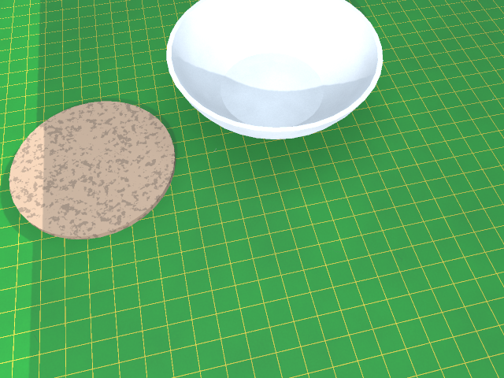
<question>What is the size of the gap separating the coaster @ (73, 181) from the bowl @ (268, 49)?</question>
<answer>1.1 in</answer>
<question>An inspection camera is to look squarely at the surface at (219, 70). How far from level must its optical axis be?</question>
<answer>54°</answer>
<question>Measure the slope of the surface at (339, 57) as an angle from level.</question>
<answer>47°</answer>
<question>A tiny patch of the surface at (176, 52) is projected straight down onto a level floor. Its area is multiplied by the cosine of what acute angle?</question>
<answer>69°</answer>
